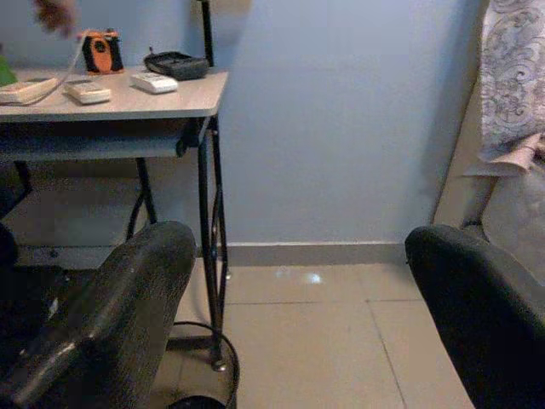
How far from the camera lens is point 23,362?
0.173 feet

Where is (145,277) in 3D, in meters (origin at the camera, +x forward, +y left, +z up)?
(0.070, 0.026, -0.015)

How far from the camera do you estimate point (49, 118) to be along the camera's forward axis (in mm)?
517

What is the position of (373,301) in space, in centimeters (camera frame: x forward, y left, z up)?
(109.1, -30.3, -31.0)

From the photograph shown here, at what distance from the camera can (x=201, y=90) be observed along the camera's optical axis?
0.64 meters

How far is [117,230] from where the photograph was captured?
0.84 metres

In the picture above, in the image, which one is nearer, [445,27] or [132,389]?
[132,389]

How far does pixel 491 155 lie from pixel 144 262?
942mm

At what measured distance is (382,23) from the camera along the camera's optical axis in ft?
2.84

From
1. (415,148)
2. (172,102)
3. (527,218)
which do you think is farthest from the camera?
(415,148)

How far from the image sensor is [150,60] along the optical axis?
76.8 cm

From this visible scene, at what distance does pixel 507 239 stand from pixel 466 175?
0.600 ft

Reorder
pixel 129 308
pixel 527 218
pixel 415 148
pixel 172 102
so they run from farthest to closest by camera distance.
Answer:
pixel 415 148
pixel 527 218
pixel 172 102
pixel 129 308

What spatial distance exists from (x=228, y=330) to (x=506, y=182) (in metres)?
0.82

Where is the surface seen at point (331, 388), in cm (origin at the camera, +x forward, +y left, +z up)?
(85.1, -13.5, -45.6)

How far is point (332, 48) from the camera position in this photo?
88.7 cm

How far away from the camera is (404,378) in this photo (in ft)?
2.87

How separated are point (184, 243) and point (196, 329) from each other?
912 millimetres

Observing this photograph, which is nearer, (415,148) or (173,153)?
(173,153)

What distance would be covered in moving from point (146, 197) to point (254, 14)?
0.57 metres

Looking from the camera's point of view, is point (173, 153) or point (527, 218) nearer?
point (173, 153)

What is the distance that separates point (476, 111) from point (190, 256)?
0.97m

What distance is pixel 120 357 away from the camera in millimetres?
61
